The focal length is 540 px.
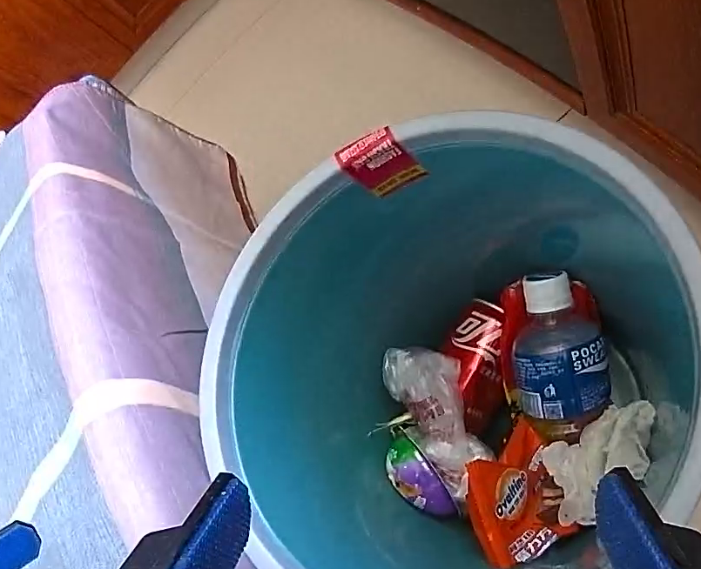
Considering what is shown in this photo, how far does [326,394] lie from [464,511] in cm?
12.0

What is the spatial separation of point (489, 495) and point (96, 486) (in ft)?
0.707

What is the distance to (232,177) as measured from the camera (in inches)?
23.98

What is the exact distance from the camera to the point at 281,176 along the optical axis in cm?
92.7

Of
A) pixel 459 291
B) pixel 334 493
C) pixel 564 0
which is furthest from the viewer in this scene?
pixel 564 0

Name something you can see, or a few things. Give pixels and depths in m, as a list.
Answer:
- plastic bottle (558, 355): 0.307 m
- orange snack wrapper (506, 503): 0.287 m
- round bin (293, 233): 0.276 m
- crumpled white tissue (606, 451): 0.289 m
- red can (475, 346): 0.364 m

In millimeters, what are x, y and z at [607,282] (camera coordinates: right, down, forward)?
(151, -4, 291)

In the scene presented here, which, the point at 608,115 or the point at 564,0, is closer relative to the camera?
the point at 564,0

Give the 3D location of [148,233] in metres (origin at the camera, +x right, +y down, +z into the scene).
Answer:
(-0.147, -0.039, 0.368)

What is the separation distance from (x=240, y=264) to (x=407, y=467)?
0.172 meters

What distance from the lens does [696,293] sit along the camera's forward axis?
0.160m

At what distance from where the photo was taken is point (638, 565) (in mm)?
75

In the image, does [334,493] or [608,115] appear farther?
[608,115]

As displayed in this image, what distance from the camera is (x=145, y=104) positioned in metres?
1.297

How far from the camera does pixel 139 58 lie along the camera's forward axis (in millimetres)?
1296

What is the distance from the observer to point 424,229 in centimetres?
30.4

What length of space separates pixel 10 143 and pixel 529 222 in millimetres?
451

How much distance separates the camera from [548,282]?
317mm
